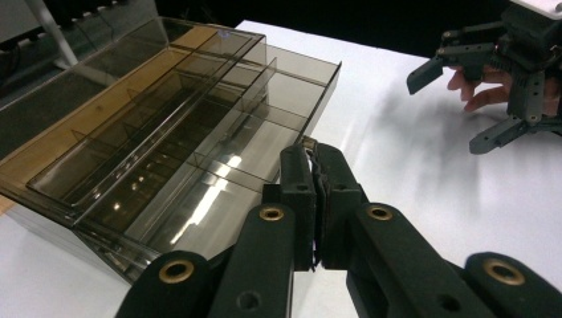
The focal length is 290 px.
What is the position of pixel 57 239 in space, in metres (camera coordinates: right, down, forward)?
(-0.157, 0.056, 0.201)

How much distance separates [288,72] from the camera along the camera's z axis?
29.7 centimetres

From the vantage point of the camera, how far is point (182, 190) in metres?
0.237

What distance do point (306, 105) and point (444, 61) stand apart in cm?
15.2

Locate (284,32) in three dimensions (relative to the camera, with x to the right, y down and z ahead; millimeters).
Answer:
(6, -225, 510)

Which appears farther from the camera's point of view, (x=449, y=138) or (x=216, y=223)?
(x=449, y=138)

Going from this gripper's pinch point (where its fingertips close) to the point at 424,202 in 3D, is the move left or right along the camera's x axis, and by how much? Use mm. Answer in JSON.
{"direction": "right", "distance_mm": 132}

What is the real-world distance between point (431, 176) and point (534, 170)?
0.118 meters

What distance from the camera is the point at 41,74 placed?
157.8 centimetres

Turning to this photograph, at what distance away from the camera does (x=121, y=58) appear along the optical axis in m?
0.294

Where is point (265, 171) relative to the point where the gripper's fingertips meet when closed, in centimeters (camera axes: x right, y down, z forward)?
(-2.6, 0.6, 19.1)

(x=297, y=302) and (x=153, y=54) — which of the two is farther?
(x=153, y=54)

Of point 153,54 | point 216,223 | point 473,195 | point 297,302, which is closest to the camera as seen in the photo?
point 297,302

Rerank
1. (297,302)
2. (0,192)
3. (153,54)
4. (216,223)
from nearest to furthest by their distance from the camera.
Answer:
(0,192) < (297,302) < (216,223) < (153,54)

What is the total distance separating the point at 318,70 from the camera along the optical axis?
28.2cm

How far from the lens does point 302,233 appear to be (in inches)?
3.15

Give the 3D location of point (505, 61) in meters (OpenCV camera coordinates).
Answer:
(0.212, -0.092, 0.269)

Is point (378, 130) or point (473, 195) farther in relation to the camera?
point (378, 130)

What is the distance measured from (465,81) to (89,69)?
38.8 cm

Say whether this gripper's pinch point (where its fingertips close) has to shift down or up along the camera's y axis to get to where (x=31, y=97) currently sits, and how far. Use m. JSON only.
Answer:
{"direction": "up", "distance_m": 0.057}

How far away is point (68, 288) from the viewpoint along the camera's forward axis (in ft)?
0.740

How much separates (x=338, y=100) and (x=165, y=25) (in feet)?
0.749

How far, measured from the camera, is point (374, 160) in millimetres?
316

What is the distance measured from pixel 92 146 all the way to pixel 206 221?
0.134m

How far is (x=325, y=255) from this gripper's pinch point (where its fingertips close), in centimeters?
3.7

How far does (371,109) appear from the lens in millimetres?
373

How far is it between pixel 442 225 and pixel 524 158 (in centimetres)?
15.0
